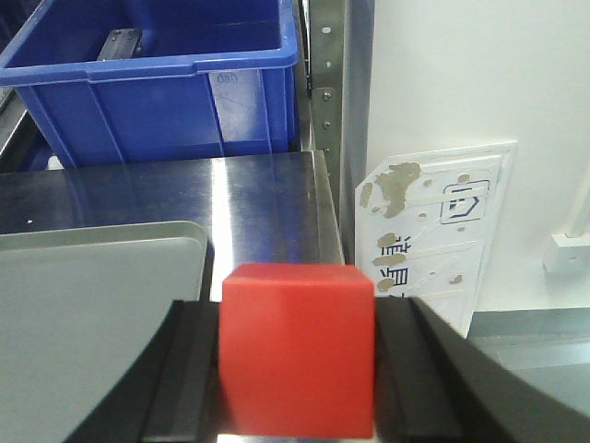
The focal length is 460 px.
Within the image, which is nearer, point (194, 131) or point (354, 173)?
point (194, 131)

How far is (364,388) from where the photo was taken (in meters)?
0.099

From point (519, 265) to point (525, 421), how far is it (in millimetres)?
1161

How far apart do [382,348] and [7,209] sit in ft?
1.935

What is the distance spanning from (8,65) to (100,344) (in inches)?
13.87

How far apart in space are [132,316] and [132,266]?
0.214ft

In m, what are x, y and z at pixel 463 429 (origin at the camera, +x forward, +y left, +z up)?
(0.074, -0.027, -0.036)

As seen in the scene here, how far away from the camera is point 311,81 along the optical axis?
54.4 cm

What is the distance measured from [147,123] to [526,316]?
1.141m

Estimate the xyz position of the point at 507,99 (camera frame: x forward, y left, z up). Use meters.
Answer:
(0.776, -0.356, 0.177)

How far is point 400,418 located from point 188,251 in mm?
411

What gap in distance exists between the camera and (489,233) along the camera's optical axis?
101.0 centimetres

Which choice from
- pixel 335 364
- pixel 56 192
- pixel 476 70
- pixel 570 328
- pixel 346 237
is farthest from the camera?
pixel 570 328

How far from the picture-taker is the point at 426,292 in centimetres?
111.3

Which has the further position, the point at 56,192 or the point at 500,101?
the point at 500,101

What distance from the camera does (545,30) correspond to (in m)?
0.696

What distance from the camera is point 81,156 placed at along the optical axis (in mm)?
606

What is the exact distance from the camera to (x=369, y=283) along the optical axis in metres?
0.097

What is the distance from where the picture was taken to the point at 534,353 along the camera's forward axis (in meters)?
1.296

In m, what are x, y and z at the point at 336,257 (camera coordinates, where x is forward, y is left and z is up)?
(0.455, -0.040, -0.053)

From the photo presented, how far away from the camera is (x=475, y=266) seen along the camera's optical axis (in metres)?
1.074

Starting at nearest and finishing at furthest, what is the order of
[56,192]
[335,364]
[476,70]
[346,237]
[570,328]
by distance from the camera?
[335,364]
[56,192]
[476,70]
[346,237]
[570,328]
